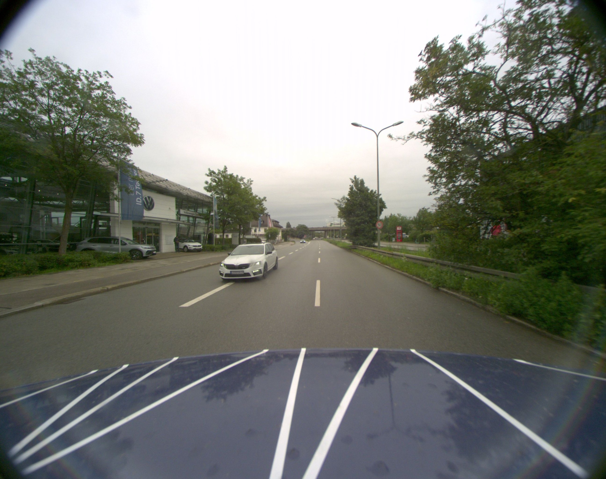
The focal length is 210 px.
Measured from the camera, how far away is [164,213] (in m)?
22.3

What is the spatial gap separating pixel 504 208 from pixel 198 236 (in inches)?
1428

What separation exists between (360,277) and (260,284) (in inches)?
159

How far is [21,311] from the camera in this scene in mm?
5535

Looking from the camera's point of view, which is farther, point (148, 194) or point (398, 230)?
point (398, 230)

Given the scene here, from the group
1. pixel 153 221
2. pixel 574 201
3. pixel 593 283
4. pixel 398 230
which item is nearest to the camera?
pixel 574 201

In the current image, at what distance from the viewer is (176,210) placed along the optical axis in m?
23.7

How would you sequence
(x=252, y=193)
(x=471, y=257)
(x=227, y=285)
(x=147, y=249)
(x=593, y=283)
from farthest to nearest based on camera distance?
(x=252, y=193) → (x=147, y=249) → (x=227, y=285) → (x=471, y=257) → (x=593, y=283)

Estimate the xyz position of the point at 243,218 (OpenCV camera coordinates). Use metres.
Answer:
(-8.23, -3.19, 28.84)

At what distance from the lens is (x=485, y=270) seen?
5605 millimetres

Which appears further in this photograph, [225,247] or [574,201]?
[225,247]

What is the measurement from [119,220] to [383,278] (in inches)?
640

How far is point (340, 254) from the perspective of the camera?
19679 mm

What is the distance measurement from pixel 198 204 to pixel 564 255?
33850 mm

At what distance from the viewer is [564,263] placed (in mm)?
3053

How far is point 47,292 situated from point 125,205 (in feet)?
27.9

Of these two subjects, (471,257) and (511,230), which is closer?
(511,230)

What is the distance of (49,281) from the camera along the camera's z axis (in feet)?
28.8

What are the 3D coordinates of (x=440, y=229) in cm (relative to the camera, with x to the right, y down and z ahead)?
(442, -42, 690)

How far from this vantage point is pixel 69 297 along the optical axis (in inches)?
261

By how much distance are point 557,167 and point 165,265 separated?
1750cm

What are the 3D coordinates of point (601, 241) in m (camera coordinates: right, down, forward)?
(3.43, 0.00, 2.46)

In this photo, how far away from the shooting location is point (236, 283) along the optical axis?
27.3ft
